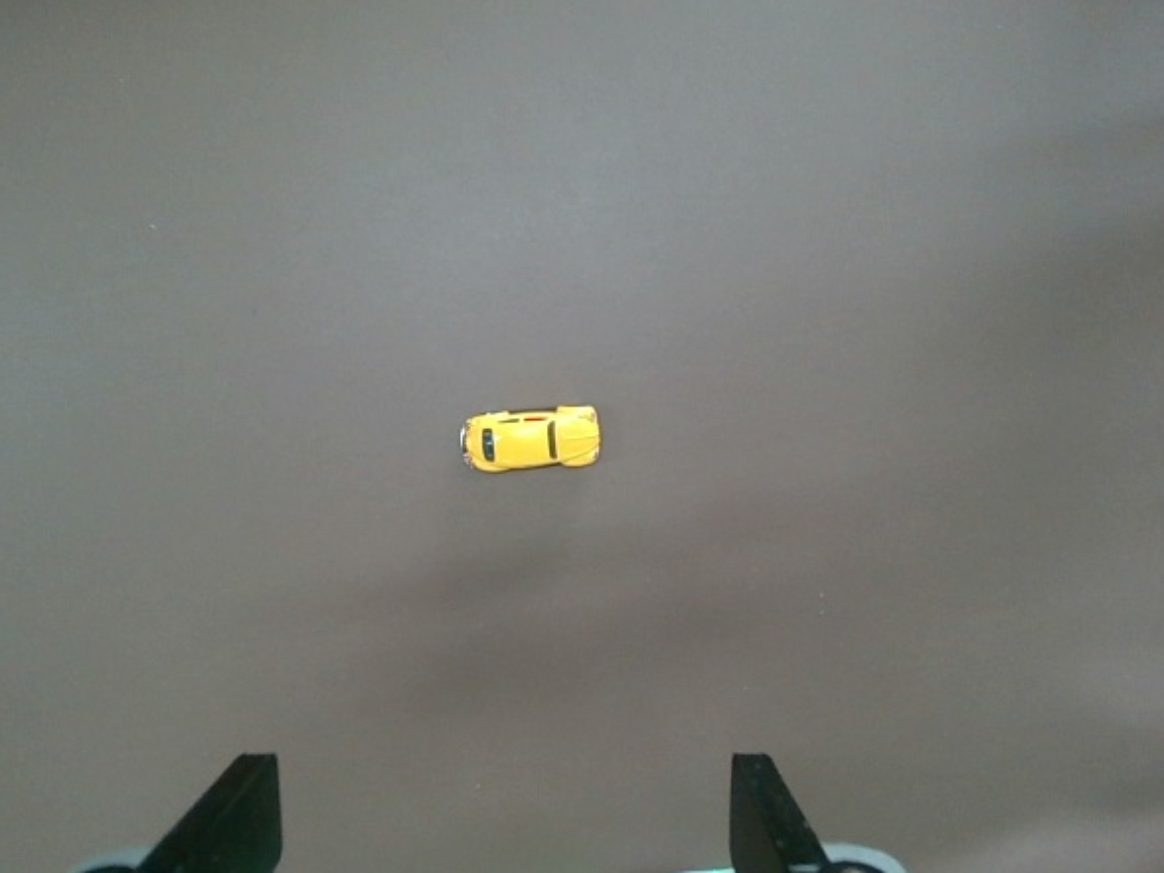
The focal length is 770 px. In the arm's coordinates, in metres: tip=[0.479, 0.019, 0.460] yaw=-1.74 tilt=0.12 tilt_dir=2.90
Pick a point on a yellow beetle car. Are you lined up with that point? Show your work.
Yellow beetle car: at (512, 439)
Going straight down, the gripper lands at: (546, 441)
Offset right in the picture ≈ -0.026 m
Offset up in the picture ≈ 0.002 m
Picture right, in the arm's axes = (cos(yaw), sin(yaw)) = (cos(-1.74), sin(-1.74)) = (-0.168, -0.986)
Picture up, in the arm's axes = (-sin(yaw), cos(yaw)) = (0.986, -0.168)
Move = offset right × picture right + offset up × picture up = -0.026 × (-0.168, -0.986) + 0.002 × (0.986, -0.168) = (0.006, 0.025) m
New position = tip + move = (0.479, 0.019) + (0.006, 0.025) = (0.485, 0.044) m
Length of the move = √(0.006² + 0.025²) = 0.026 m
Lined up (within 0.02 m)? 0.026 ≥ 0.02, so no
